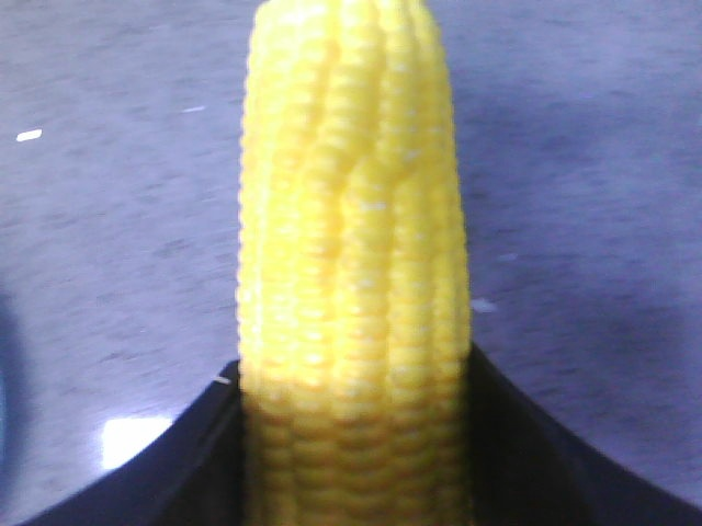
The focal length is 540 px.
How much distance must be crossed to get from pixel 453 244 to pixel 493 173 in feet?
0.436

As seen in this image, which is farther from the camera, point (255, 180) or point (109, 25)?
point (109, 25)

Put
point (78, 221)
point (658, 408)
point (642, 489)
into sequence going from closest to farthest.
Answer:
point (642, 489) < point (658, 408) < point (78, 221)

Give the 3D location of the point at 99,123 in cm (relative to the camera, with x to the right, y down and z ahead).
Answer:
(-10.8, -5.5, 23.8)

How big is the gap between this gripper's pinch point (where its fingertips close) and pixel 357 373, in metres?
0.032

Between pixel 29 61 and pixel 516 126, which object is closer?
pixel 516 126

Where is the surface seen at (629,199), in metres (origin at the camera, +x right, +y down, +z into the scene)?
(0.111, -0.020, 0.215)

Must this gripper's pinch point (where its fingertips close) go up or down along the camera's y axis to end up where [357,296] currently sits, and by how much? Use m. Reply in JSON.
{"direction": "up", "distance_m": 0.024}

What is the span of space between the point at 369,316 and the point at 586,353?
0.153 m

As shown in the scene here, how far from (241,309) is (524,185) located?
0.156 meters

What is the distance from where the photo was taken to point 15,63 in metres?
0.244

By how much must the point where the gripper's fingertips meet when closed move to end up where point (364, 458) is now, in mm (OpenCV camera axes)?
(0, 1, -30)

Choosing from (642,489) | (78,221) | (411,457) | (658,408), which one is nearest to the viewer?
(642,489)

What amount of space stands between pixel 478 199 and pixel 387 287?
0.141 meters

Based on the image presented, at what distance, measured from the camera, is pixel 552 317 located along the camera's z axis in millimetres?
213

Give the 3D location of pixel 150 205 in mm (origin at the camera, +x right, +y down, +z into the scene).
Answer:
(-84, -19, 232)

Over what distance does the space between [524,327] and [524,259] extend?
0.027 m

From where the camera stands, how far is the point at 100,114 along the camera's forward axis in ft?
0.781

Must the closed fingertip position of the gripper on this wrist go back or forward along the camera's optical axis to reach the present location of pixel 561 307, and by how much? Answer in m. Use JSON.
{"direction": "forward", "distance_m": 0.096}

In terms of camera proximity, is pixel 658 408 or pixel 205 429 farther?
pixel 658 408

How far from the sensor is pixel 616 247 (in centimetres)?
21.4

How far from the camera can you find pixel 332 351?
0.088 meters

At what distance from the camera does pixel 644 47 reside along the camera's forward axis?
8.73 inches

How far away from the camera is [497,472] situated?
71mm

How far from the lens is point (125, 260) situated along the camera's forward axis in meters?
0.230

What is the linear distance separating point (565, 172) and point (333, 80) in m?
0.154

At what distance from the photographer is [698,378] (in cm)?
20.6
